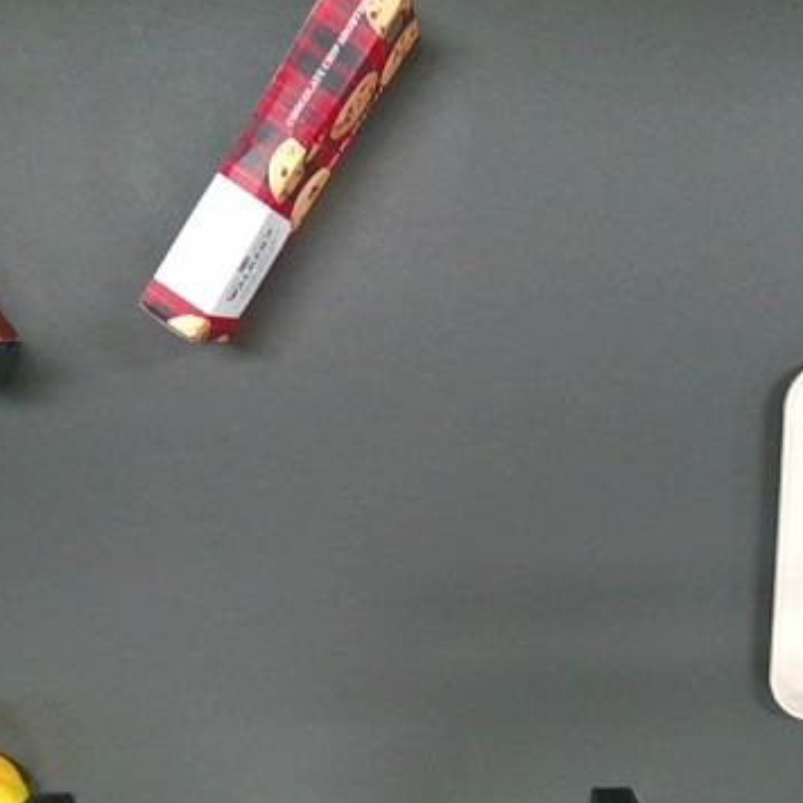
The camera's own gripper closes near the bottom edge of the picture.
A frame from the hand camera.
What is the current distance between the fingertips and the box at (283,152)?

approx. 432 mm

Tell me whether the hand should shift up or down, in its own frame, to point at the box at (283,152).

up

